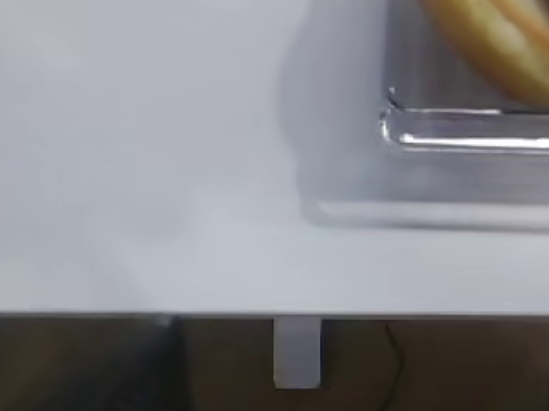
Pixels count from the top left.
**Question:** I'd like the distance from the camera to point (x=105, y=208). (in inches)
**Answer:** About 12.7 in

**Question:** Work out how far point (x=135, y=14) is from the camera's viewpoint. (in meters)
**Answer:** About 0.339 m

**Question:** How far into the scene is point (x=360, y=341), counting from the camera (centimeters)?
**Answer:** About 103.2 cm

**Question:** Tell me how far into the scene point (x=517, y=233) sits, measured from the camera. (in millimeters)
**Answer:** About 289 mm

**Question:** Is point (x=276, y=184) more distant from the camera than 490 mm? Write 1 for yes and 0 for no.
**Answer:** 0

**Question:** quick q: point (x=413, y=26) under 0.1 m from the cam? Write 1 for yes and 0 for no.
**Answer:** 0

